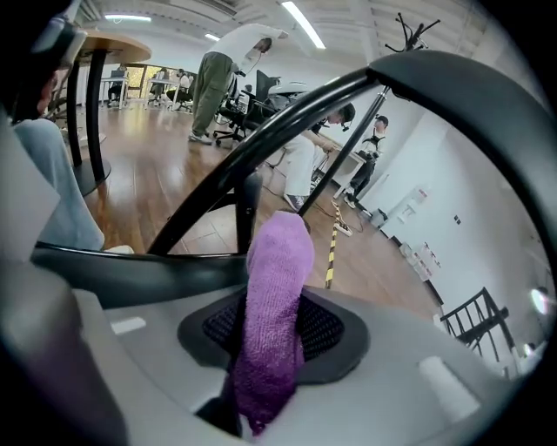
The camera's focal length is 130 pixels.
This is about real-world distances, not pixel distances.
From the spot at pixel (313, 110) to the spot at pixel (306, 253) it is 10.4 centimetres.
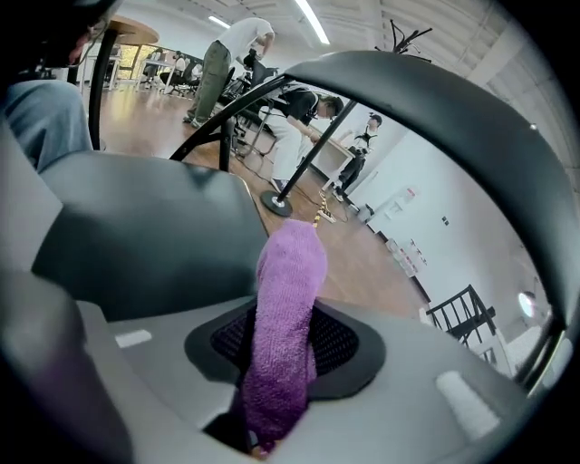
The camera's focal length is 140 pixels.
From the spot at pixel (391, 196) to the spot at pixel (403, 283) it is 161.1 centimetres.
